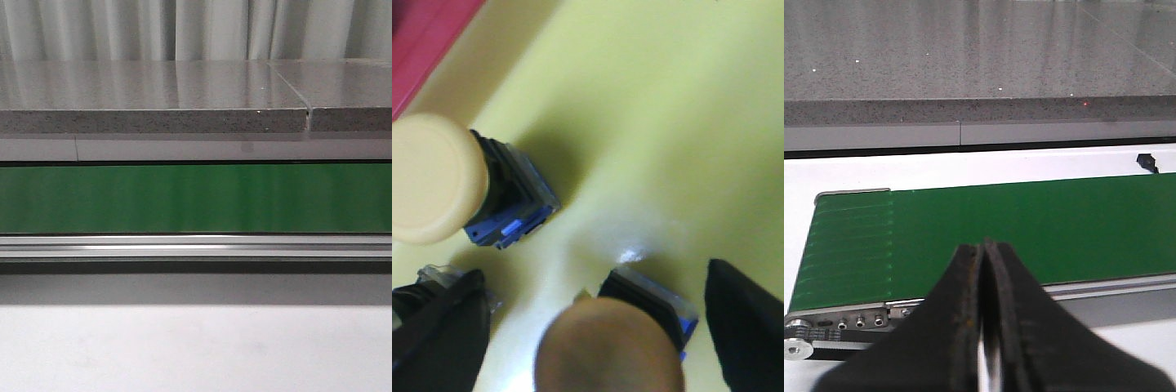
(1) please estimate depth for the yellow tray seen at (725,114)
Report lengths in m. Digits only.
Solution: 0.172
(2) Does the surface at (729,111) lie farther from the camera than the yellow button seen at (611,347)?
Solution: yes
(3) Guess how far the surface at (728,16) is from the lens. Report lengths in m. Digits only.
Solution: 0.175
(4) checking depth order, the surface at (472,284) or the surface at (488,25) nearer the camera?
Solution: surface at (472,284)
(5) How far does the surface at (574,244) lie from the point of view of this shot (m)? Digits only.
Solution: 0.182
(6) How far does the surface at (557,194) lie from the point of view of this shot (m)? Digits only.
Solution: 0.186
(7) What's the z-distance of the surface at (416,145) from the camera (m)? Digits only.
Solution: 0.117
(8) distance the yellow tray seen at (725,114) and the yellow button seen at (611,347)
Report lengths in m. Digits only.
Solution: 0.117
